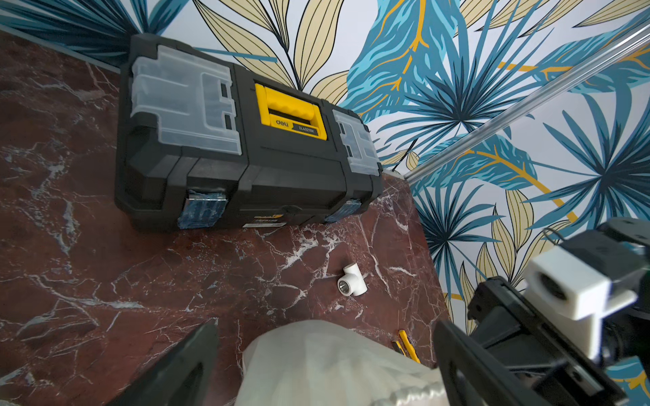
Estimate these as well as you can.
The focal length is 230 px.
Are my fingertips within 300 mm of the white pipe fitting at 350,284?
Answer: no
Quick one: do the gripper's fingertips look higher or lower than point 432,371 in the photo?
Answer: higher
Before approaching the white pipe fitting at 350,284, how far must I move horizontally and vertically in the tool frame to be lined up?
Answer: 56 mm right; 279 mm down
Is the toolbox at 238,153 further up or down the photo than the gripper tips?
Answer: up
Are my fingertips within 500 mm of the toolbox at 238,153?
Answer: yes
